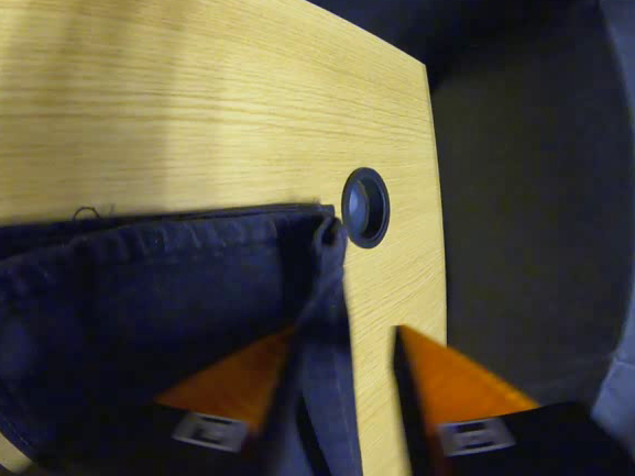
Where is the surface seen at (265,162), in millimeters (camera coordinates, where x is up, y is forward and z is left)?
(42, 168, 26)

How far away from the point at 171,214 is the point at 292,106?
96 mm

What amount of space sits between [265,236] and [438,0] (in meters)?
0.32

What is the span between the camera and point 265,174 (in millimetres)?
169

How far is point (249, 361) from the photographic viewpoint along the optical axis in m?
0.12

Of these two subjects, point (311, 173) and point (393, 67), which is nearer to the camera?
point (311, 173)

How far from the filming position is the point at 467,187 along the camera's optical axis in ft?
0.99

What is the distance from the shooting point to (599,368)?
0.22 m

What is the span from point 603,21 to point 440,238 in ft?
0.90

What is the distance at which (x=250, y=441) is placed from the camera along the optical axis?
0.07 metres

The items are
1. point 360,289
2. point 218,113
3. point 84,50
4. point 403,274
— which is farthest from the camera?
point 403,274

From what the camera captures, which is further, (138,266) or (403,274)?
(403,274)

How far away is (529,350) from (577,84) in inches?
10.68

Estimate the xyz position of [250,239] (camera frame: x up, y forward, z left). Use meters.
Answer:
(-0.001, 0.150, 0.029)

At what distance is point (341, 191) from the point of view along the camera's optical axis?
0.21 m

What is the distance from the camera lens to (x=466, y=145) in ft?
0.95

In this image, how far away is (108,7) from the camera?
9.4 centimetres

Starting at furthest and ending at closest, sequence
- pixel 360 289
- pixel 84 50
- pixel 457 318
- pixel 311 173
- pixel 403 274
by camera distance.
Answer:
1. pixel 457 318
2. pixel 403 274
3. pixel 360 289
4. pixel 311 173
5. pixel 84 50

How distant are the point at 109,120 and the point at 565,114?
0.29 metres

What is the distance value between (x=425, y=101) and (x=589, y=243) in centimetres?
21.7

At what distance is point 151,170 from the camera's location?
4.86 inches

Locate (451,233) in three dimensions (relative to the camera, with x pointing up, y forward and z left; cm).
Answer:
(0.3, 32.4, -13.0)

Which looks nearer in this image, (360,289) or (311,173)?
(311,173)
